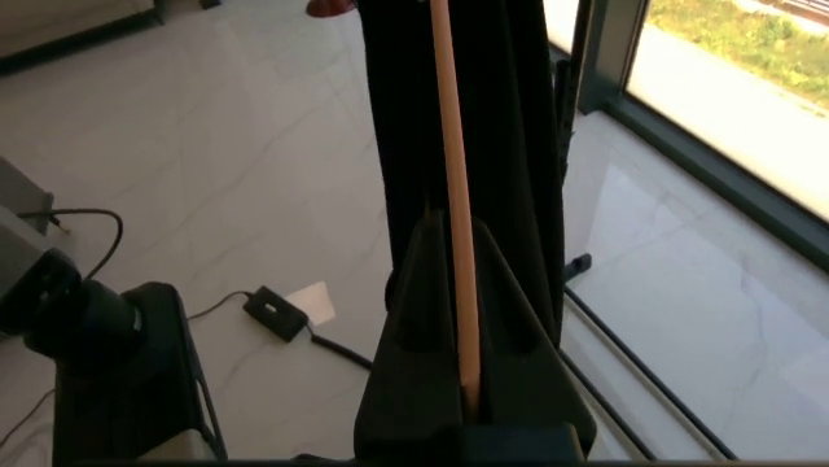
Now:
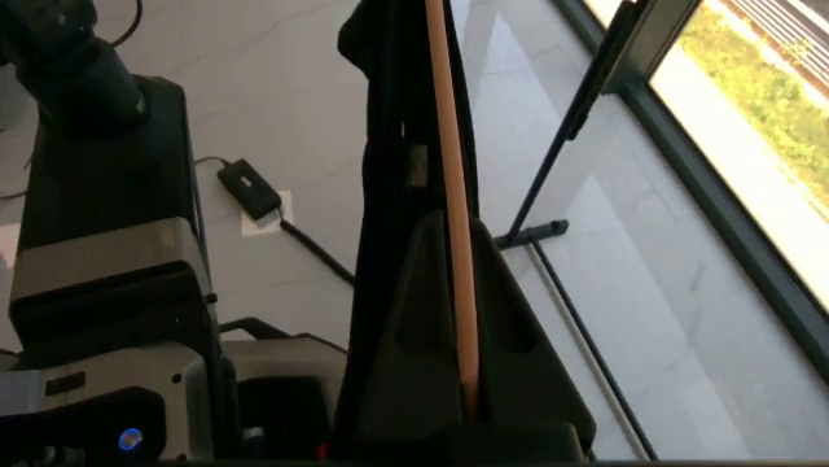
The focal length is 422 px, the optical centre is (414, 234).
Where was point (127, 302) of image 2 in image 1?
out of view
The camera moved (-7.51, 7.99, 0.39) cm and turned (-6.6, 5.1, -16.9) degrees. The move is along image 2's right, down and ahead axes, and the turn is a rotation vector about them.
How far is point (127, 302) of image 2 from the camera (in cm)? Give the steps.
Match in image 1: out of view, so can't triangulate
Estimated depth ≈ 31.9 cm
